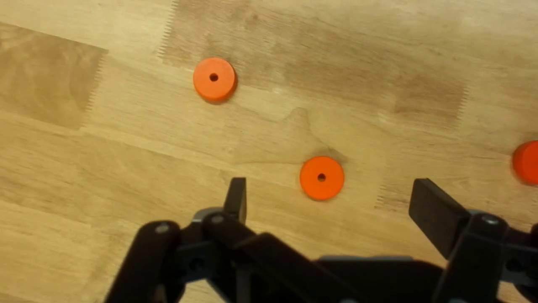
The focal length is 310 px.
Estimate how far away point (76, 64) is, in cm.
27.3
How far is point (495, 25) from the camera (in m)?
0.273
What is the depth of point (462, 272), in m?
0.080
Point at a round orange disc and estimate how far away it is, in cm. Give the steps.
Location: (526, 154)
Edge pixels: (525, 143), (525, 182)
Size in pixels = 182 - 143 = 39 px
Actual size ≈ 3.3 cm
Depth = focal length × actual size / size in pixels = 310 × 3.3 / 39 = 26.2 cm
